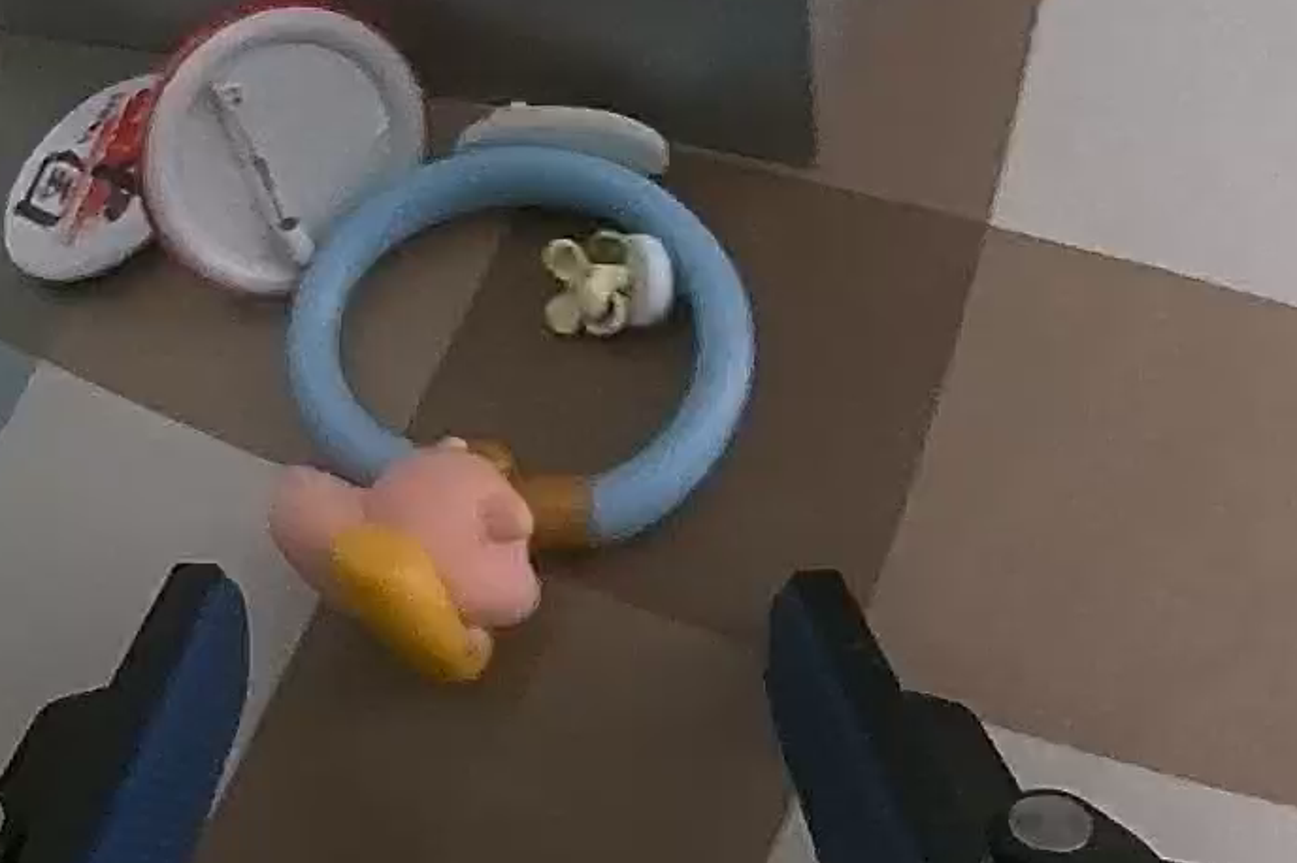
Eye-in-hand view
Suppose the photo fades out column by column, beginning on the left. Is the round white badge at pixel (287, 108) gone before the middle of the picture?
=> Yes
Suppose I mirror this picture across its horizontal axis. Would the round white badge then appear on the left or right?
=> Left
